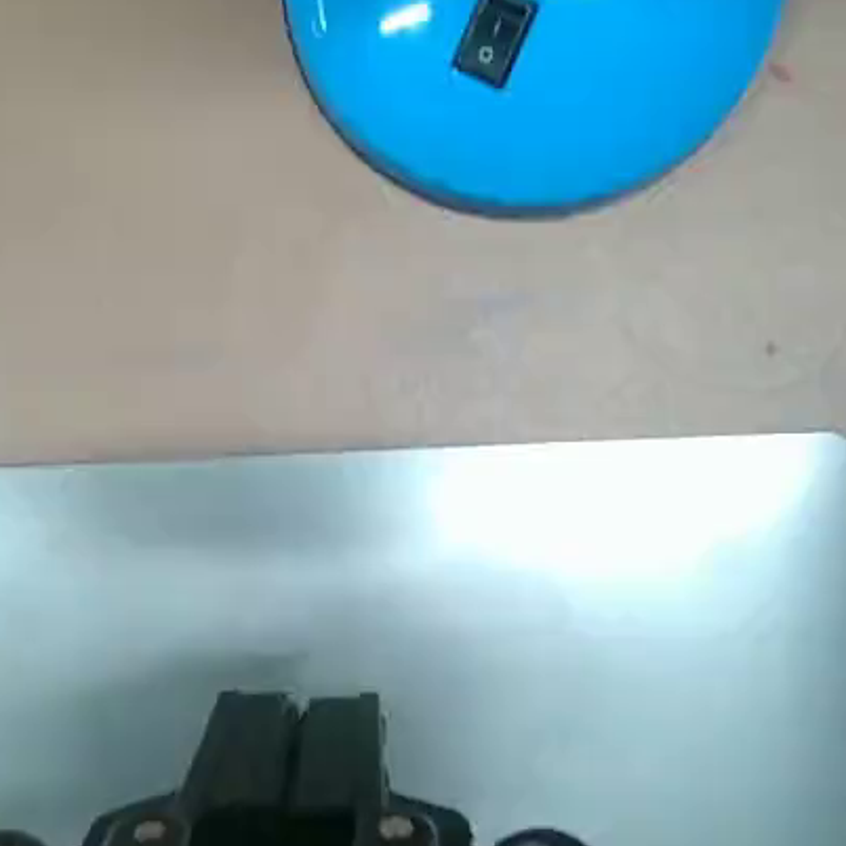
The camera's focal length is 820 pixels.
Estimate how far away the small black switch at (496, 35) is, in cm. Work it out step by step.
Real size ≈ 1.3 cm
Opposite edges: (470, 24), (518, 45)
Size in pixels = √((518 − 470)² + (45 − 24)²) = 52 px
Depth = focal length × real size ÷ size in pixels = 820 × 1.3 ÷ 52 = 20.5 cm
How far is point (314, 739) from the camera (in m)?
0.127
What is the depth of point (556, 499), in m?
0.232
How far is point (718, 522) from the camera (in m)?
0.231
